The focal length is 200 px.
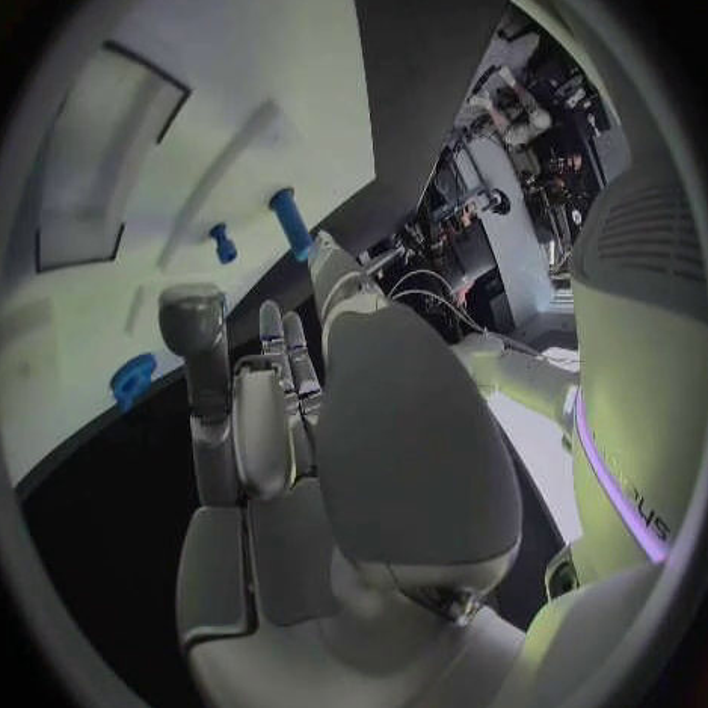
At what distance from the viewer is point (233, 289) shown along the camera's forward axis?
0.709 ft

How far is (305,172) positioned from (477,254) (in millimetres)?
1522

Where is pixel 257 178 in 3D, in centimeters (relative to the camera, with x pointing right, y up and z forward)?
(-6.0, 8.8, 10.1)

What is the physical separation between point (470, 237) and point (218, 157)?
160.0 cm

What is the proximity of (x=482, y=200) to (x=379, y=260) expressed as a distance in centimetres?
91.6

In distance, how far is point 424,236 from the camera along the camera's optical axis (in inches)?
21.78

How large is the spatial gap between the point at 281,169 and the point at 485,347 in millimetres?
469

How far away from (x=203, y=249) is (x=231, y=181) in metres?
0.051

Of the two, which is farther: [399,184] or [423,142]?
[399,184]

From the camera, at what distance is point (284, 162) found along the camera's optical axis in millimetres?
105

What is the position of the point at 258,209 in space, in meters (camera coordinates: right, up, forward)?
(-0.071, 0.087, 0.127)

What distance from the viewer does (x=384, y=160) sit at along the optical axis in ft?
0.612

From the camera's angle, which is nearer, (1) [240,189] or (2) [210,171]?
(2) [210,171]

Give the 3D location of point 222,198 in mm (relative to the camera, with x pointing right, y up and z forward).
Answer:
(-78, 74, 92)

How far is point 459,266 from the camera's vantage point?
1.261 metres

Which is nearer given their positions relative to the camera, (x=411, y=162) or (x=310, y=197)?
(x=310, y=197)

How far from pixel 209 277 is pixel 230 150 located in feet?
0.357

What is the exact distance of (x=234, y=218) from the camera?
11.5 cm

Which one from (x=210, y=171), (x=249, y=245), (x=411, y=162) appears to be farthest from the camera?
(x=411, y=162)

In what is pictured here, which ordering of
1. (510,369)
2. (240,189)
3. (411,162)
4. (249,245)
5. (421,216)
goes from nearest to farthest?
(240,189) < (249,245) < (411,162) < (510,369) < (421,216)

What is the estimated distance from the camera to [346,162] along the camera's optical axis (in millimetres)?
150

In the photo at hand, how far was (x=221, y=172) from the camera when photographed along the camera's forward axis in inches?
3.04

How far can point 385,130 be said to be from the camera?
0.137 m
